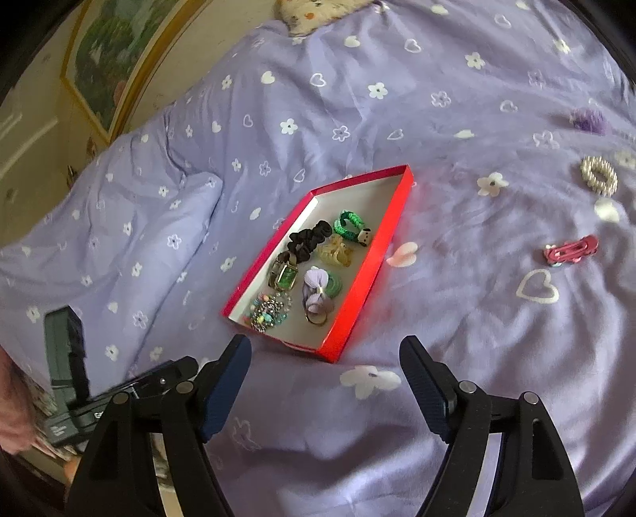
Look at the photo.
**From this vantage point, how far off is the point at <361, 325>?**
around 21.4 cm

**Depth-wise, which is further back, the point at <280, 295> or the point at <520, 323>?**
the point at <280, 295>

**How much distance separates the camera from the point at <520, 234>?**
around 17.0 cm

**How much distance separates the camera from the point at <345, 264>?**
around 28.9 cm

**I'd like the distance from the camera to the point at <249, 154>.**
around 63.2 cm

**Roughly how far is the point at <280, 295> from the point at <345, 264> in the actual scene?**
around 10.1 cm

